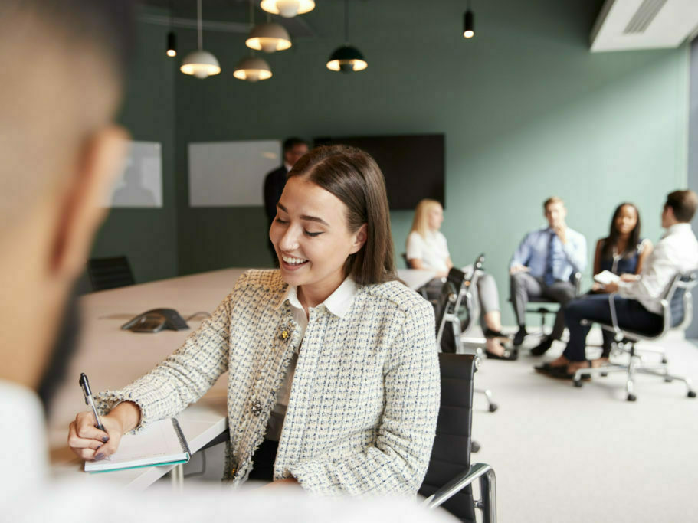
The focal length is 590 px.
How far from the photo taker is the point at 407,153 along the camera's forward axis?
5.74 m

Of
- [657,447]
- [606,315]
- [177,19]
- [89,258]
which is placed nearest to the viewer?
[89,258]

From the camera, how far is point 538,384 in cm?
377

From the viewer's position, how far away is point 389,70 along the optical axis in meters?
5.84

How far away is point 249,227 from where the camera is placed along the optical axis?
6231 millimetres

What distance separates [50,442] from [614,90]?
19.8 feet

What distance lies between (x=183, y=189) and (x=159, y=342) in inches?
183

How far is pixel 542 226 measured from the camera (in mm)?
5632

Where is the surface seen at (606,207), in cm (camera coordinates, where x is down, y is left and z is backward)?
(-50, -240, -550)

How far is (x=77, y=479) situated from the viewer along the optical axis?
21cm

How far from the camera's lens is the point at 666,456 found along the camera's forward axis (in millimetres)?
2628

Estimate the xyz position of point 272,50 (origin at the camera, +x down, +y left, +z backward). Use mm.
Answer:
(-1258, 456, -3510)

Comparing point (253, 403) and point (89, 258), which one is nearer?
point (89, 258)

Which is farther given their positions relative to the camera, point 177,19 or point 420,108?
point 420,108

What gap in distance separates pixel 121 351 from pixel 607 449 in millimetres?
2187

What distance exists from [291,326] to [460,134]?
16.2ft

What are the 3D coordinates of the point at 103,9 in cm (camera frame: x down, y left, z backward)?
(-9, 9, -22)

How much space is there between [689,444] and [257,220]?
4489mm

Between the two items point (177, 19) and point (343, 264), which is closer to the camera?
point (177, 19)

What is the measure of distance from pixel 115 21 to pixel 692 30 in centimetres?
584

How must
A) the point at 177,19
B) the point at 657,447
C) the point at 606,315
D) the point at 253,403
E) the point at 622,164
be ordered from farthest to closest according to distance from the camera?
the point at 622,164
the point at 606,315
the point at 657,447
the point at 253,403
the point at 177,19

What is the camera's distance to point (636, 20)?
465cm

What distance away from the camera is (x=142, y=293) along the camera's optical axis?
123 inches
